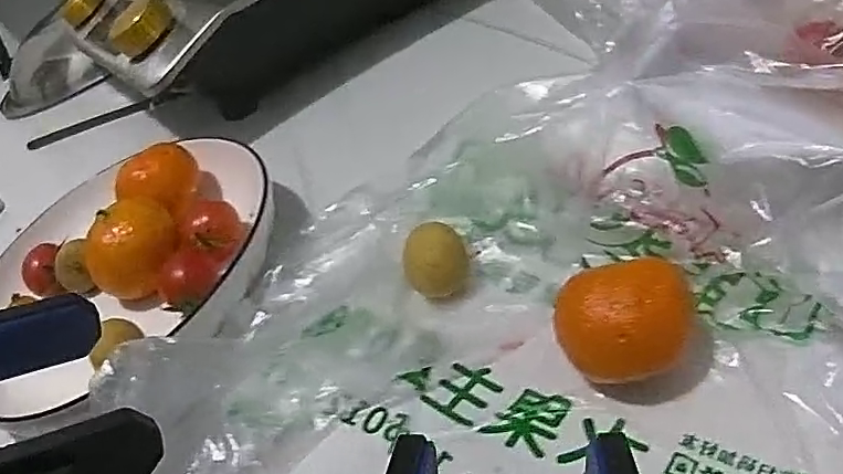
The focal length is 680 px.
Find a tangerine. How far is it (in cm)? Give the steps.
Location: (622, 320)
Edge pixels: (555, 338), (695, 308)
Size in pixels = sqrt((695 - 555)^2 + (338 - 308)^2) = 143 px
Physical size ≈ 4.1 cm
Depth = focal length * physical size / size in pixels = 680 * 4.1 / 143 = 19.5 cm
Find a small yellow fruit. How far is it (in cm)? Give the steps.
Location: (438, 260)
Edge pixels: (436, 221), (436, 302)
Size in pixels = 302 - 221 = 81 px
Physical size ≈ 2.8 cm
Depth = focal length * physical size / size in pixels = 680 * 2.8 / 81 = 23.5 cm
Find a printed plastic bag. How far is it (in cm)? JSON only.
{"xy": [741, 436], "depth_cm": 18.4}
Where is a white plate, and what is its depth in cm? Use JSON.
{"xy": [257, 204], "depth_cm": 27.2}
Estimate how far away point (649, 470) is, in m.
0.183
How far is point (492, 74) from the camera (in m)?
0.371
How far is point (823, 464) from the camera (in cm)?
17.0
